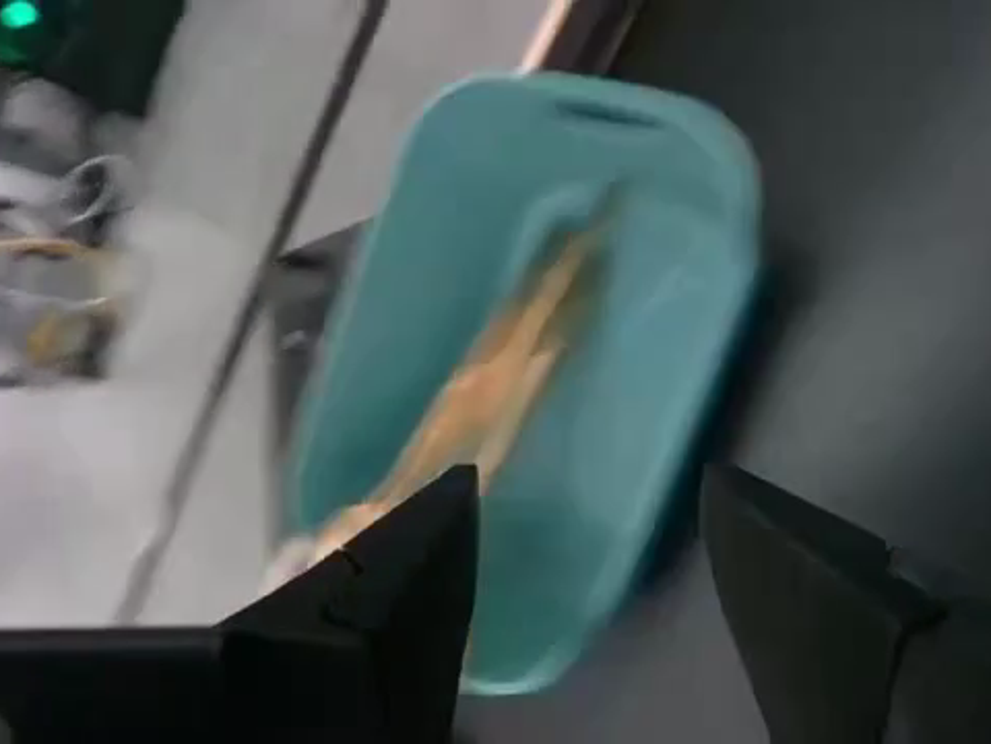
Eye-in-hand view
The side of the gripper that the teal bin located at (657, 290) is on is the right.
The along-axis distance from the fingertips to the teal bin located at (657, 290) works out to 18.6 centimetres.
